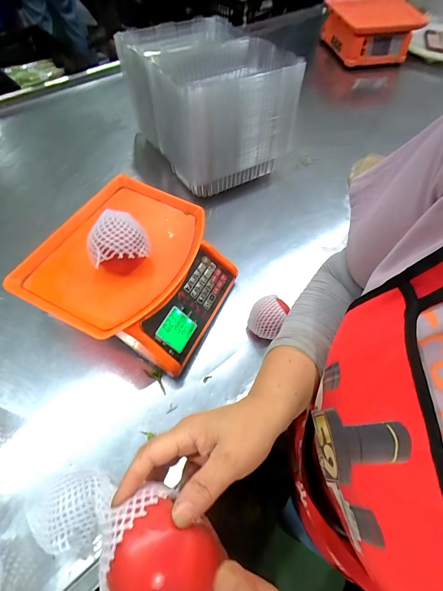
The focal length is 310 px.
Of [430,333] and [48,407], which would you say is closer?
[430,333]

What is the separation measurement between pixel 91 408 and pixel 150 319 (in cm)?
17.2

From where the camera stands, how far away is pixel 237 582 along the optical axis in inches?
7.49

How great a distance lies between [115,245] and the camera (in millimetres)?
421

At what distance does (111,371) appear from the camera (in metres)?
0.522

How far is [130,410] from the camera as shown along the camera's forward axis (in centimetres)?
48.9

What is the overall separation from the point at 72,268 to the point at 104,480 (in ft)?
1.012

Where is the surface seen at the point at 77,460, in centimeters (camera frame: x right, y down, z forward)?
(-21.0, 24.2, 45.0)

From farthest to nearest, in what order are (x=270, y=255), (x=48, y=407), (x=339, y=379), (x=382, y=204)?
1. (x=270, y=255)
2. (x=48, y=407)
3. (x=382, y=204)
4. (x=339, y=379)

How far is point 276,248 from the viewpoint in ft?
2.266

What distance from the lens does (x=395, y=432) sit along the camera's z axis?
8.02 inches

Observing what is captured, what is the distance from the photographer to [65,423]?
1.579 feet

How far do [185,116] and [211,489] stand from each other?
587 mm

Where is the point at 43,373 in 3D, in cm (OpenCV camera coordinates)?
(-29.4, 12.9, 50.7)

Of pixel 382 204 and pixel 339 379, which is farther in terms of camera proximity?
pixel 382 204

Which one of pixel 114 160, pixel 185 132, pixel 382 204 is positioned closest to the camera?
pixel 382 204

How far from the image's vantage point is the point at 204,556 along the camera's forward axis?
0.711ft

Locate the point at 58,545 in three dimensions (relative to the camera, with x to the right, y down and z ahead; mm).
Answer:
(-191, 293, 360)

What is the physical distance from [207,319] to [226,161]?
355 millimetres

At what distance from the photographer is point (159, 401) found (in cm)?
49.4

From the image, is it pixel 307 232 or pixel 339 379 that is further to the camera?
pixel 307 232

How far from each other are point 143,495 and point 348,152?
3.229 ft

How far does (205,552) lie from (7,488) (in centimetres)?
36.7
